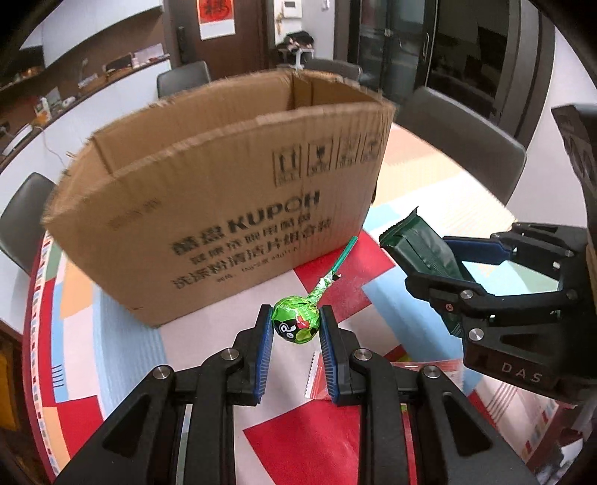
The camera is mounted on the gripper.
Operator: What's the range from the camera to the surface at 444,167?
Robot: 0.348 m.
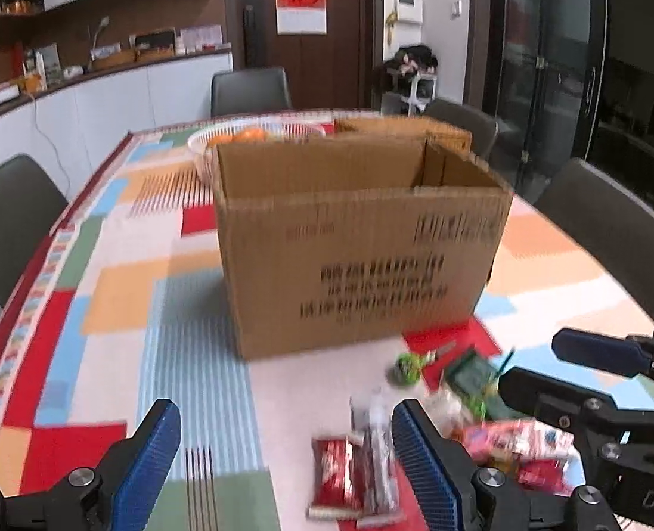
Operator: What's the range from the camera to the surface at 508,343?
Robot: 0.338 m.
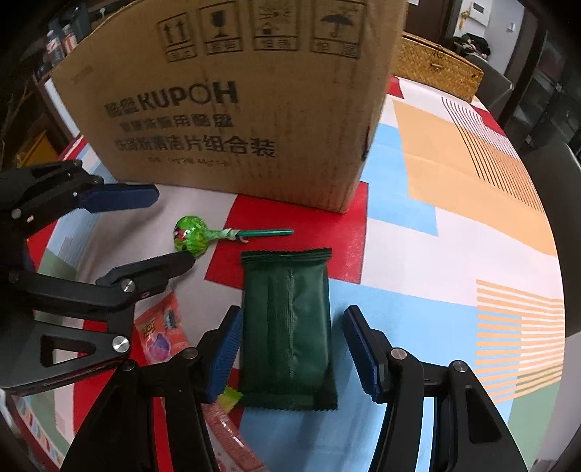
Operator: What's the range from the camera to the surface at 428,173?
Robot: 0.176 m.
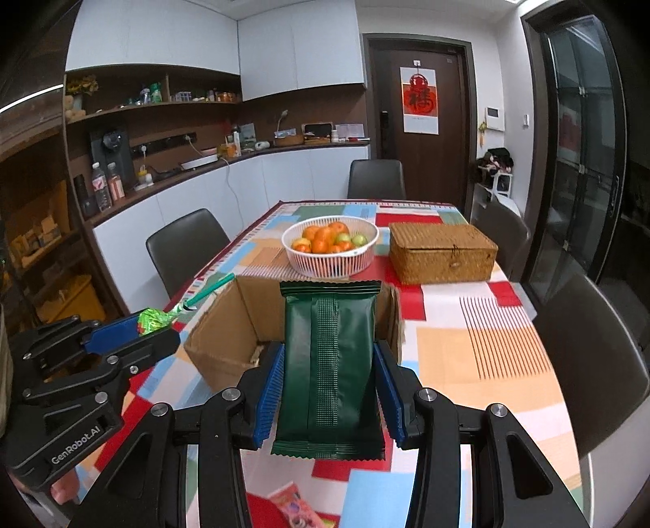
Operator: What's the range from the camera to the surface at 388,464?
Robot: 0.244 m.
